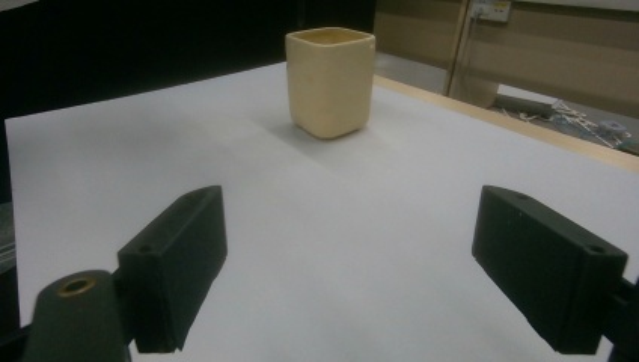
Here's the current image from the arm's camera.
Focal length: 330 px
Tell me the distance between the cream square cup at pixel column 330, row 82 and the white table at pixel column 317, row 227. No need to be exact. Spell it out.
Sixteen centimetres.
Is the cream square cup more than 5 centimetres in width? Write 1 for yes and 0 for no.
1
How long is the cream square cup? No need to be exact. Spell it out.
Fourteen centimetres.
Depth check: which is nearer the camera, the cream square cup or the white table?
The white table.
